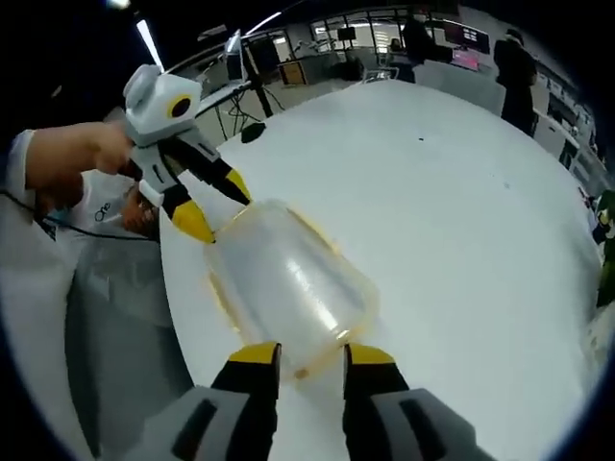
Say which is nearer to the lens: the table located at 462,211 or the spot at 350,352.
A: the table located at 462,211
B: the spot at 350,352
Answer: B
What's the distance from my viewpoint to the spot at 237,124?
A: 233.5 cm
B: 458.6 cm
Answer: A
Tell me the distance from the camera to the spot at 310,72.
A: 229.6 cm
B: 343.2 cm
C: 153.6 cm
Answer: B
